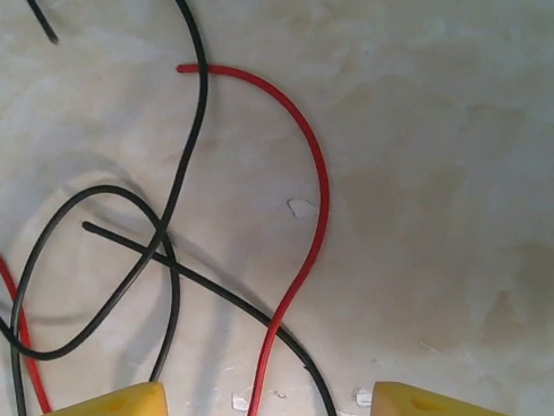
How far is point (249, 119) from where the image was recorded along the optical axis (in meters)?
0.168

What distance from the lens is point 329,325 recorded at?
161mm

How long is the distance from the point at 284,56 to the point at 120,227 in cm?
9.1

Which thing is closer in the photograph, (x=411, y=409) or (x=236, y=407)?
(x=411, y=409)

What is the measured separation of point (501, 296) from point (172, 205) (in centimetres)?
12.1

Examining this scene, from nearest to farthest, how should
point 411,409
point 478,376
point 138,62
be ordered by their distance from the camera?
1. point 411,409
2. point 478,376
3. point 138,62

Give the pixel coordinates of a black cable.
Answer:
(176,186)

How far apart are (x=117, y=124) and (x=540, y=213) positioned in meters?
0.158

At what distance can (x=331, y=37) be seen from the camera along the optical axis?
164 millimetres

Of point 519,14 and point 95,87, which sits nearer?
point 519,14

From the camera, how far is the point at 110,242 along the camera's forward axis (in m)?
0.177

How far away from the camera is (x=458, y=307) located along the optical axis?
153 millimetres

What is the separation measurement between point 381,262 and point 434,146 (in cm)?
4.4

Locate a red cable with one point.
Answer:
(324, 209)

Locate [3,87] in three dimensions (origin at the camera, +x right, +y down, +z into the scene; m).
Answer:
(-0.116, -0.051, 0.188)

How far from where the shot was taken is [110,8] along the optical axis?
0.590 ft

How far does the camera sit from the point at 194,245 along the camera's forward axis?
0.171 meters

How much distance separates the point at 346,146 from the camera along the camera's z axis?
16.2 cm

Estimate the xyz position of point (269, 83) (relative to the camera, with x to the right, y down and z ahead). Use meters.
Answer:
(-0.003, -0.045, 0.166)
